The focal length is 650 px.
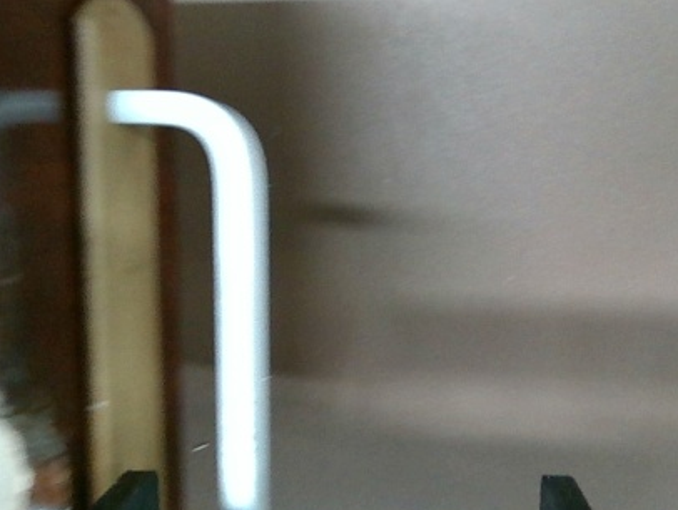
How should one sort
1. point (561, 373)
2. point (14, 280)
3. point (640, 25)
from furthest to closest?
point (561, 373) → point (640, 25) → point (14, 280)

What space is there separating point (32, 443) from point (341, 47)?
0.666ft

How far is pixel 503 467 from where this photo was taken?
0.29m

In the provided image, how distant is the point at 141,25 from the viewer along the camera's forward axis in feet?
0.53

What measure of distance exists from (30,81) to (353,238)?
6.82 inches

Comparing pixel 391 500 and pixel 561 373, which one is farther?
pixel 391 500

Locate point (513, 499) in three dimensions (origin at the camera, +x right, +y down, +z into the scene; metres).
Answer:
(0.081, 0.113, 0.295)

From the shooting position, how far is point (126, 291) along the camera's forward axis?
0.524 feet

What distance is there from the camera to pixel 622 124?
0.858 ft

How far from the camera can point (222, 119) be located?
0.504 ft

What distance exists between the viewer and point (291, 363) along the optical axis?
1.015 feet

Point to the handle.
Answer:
(242, 338)

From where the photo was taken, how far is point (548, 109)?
0.27 meters

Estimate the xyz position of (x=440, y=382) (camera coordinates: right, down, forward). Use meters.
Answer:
(0.047, 0.058, 0.295)

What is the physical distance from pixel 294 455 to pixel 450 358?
0.09m

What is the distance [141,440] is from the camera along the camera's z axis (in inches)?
6.47

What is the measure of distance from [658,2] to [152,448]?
248 millimetres

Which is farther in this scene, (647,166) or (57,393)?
(647,166)
